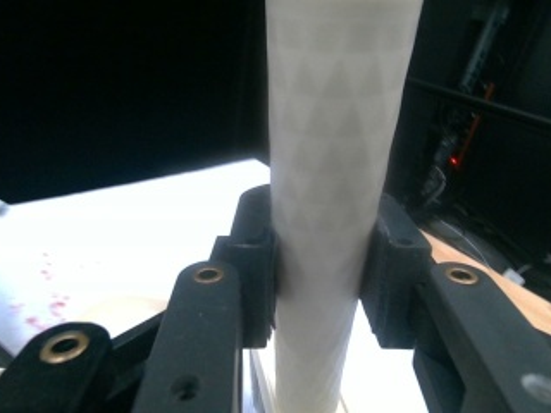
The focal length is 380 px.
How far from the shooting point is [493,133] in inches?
65.90

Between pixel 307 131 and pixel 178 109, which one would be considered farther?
pixel 178 109

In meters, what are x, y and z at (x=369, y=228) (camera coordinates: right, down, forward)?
(0.021, 0.005, 0.082)

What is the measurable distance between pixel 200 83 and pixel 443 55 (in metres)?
0.859

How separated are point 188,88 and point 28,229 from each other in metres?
0.851

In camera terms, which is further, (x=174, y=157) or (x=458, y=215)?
(x=458, y=215)

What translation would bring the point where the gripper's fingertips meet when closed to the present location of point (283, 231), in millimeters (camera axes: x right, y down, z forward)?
(-10, -1, -30)

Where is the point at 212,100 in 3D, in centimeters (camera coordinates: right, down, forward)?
(-19.9, -33.7, 119.5)

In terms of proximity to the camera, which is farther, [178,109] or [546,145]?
[546,145]

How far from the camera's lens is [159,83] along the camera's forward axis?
41.06 inches

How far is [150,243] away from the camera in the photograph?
36.1 centimetres

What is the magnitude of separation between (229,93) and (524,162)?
124.4cm

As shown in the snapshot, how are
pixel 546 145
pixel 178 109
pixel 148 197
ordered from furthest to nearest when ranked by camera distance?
pixel 546 145
pixel 178 109
pixel 148 197

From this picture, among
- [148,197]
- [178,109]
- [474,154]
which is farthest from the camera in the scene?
[474,154]

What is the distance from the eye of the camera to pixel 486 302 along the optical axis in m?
0.062

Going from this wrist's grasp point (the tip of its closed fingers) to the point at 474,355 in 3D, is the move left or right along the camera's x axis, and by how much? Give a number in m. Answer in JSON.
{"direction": "right", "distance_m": 0.017}

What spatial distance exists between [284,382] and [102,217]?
328 mm

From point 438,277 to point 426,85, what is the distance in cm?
114.5

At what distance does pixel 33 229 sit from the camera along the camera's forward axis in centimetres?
35.3

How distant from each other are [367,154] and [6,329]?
0.288 metres

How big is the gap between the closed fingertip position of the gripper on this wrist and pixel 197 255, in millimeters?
261

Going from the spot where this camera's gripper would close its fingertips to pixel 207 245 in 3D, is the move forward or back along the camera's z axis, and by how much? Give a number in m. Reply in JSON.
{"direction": "forward", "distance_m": 0.260}

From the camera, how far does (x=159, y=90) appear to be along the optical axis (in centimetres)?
105.2

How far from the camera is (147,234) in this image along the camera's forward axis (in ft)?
1.223

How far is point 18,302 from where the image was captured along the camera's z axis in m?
0.277

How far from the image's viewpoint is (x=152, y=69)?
1.015 meters

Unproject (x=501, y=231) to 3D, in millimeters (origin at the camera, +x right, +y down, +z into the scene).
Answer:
(1025, 113, 1663)
